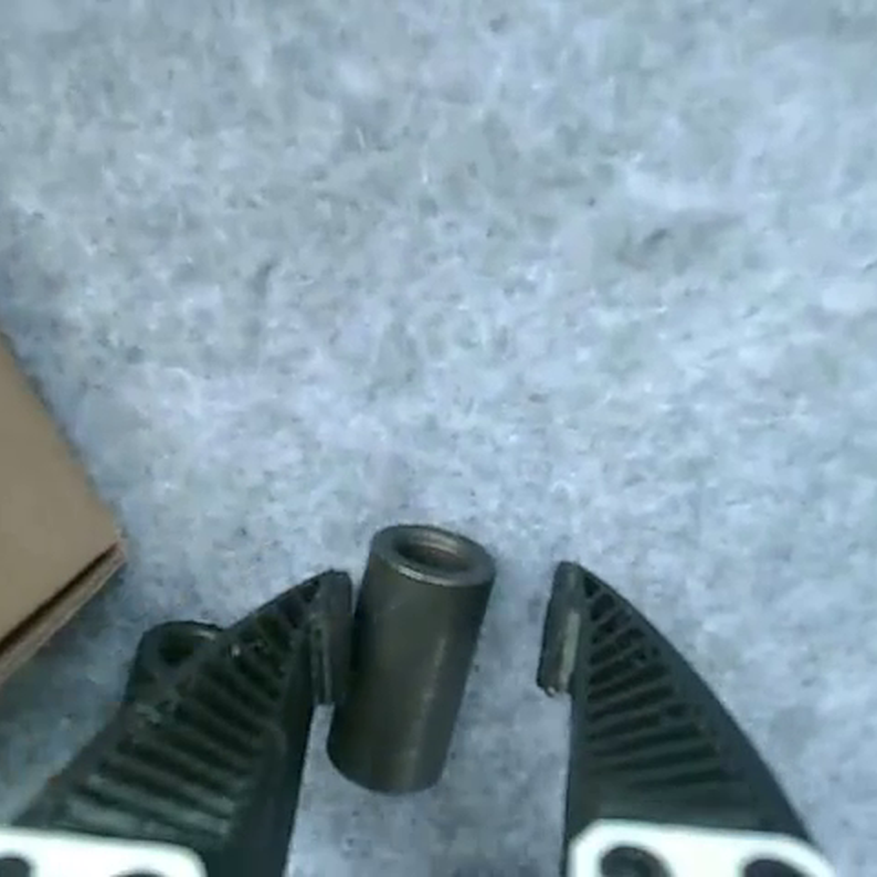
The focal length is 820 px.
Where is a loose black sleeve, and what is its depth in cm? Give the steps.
Pixel: (412, 656)
Endpoints: (372, 787), (441, 528)
Span in the image = sqrt((441 - 372)^2 + (787 - 528)^2) = 268 px
True span: about 3.7 cm
Distance = focal length * true span / span in the image = 820 * 3.7 / 268 = 11.3 cm
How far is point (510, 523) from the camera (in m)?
0.12
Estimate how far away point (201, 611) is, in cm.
12.8
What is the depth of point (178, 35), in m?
0.11
